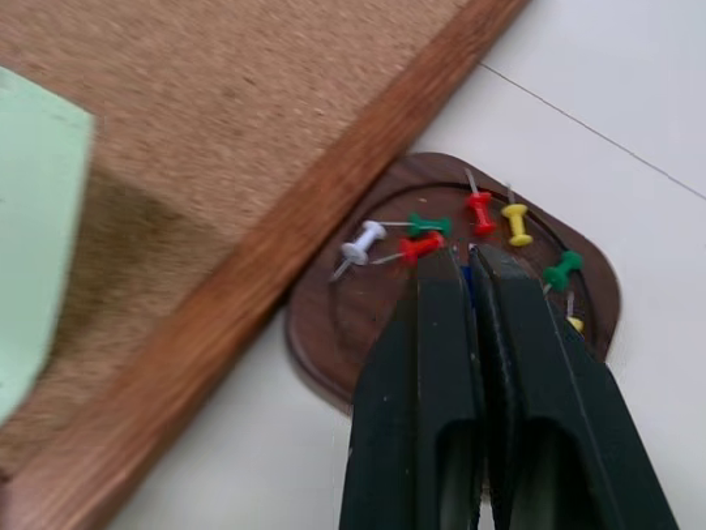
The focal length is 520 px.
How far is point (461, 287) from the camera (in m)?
0.078
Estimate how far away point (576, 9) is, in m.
0.268
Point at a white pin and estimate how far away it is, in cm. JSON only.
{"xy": [355, 252], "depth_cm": 14.7}
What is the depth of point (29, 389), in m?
0.111
